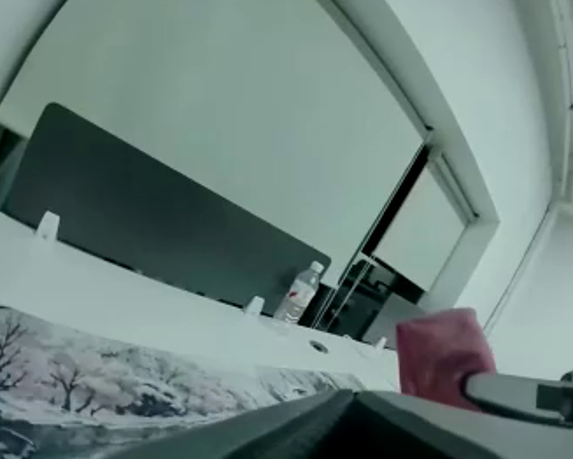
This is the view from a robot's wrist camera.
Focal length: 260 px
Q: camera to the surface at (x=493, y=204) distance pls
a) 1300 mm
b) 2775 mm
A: a)
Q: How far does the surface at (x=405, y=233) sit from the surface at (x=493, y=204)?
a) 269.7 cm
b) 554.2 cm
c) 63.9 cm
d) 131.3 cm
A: c)
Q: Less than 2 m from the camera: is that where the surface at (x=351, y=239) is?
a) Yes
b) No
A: a)
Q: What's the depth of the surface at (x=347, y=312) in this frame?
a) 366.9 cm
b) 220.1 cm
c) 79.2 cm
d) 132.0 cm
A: d)
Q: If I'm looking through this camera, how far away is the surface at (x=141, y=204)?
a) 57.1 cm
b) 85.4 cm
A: a)
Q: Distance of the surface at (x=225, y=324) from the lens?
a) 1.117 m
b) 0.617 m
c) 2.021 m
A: b)
